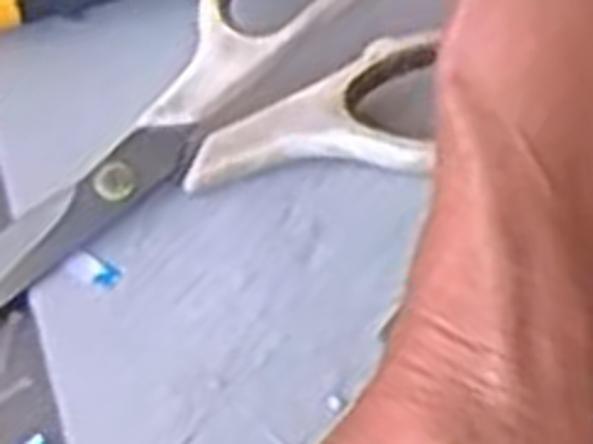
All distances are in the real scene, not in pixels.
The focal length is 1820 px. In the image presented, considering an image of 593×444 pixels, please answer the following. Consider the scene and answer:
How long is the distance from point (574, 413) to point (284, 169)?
0.177m

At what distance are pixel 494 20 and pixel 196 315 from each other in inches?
5.94

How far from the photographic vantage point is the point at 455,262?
31.5 centimetres

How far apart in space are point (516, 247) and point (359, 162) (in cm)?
16.5

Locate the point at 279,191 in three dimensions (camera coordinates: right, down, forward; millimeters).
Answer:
(-4, -8, 471)

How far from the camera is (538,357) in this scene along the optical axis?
1.008ft

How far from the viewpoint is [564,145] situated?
317 millimetres

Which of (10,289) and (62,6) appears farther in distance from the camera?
(62,6)

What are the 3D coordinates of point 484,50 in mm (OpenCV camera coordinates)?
(32, -30, 319)

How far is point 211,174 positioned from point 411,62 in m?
0.062

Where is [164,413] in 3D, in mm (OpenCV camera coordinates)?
(-31, 45, 426)

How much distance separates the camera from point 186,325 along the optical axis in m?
0.444

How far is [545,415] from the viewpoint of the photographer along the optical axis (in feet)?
1.004

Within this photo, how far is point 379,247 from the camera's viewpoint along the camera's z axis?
45.8cm

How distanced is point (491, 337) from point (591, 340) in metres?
0.017

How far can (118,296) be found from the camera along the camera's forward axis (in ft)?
1.480

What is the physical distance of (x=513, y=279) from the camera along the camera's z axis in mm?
308

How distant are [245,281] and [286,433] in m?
0.046

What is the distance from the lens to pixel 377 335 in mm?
441
